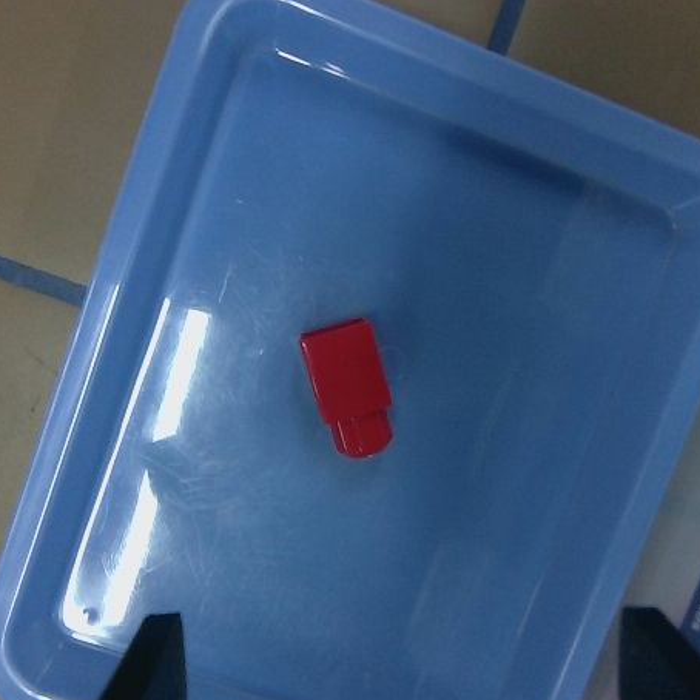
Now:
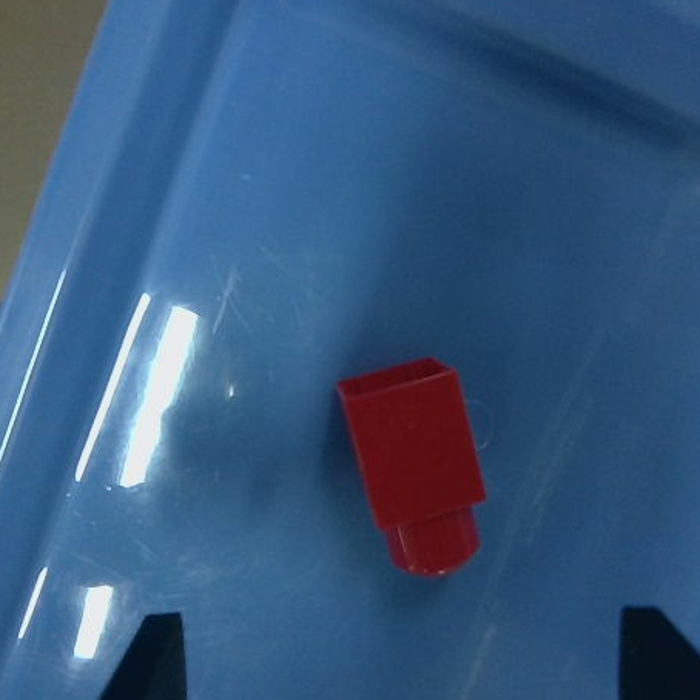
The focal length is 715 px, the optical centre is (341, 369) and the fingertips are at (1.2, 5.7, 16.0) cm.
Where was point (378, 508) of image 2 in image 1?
[323, 410]
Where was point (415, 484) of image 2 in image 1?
[347, 395]
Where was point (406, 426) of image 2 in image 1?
[339, 357]
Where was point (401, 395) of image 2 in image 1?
[335, 337]
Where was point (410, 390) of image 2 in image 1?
[342, 335]
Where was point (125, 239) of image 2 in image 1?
[161, 246]
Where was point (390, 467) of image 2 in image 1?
[330, 383]
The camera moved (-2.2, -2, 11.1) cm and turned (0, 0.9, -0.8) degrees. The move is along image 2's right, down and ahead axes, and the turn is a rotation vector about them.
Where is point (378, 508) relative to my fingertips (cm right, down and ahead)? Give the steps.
Match in image 1: (323, 410)
Lens distortion: small
Corrected for the turn = (323, 410) rotated by (0, -0.9, 0.8) degrees = (311, 410)
Parallax in y = 410 - 508 = -98 px
Pixels from centre = 410 - 369 = 41 px
Depth = (focal length · move down - pixels from centre · move ahead) / parallax = (715 · (-2) - 41 · 11.1) / (-98) = (-1430 - 455.1) / (-98) = -1885.1 / (-98) = 19.2 cm
Right of the camera = (x - centre x) · depth / focal length = (378 - 341) · 19.2 / 715 = 1.0 cm
Down from the camera = (y - centre y) · depth / focal length = (508 - 369) · 19.2 / 715 = 3.7 cm
From the fingertips = (right, down, depth) - fingertips = (1.0, 3.7, 19.2) - (1.2, 5.7, 16.0) = (-0.2, -2.0, 3.2) cm
Is that point where the fingertips would close? no
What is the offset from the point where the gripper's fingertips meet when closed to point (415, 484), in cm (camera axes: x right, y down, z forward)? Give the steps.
Match in image 1: (347, 395)
Lens distortion: small
Corrected for the turn = (347, 395) rotated by (0, -0.9, 0.8) degrees = (335, 395)
Parallax in y = 395 - 484 = -89 px
Pixels from centre = 395 - 369 = 26 px
Depth = (focal length · move down - pixels from centre · move ahead) / parallax = (715 · (-2) - 26 · 11.1) / (-89) = (-1430 - 288.6) / (-89) = -1718.6 / (-89) = 19.3 cm
Right of the camera = (x - centre x) · depth / focal length = (415 - 341) · 19.3 / 715 = 2.0 cm
Down from the camera = (y - centre y) · depth / focal length = (484 - 369) · 19.3 / 715 = 3.1 cm
From the fingertips = (right, down, depth) - fingertips = (2.0, 3.1, 19.3) - (1.2, 5.7, 16.0) = (0.8, -2.6, 3.3) cm
Is that point where the fingertips would close? no
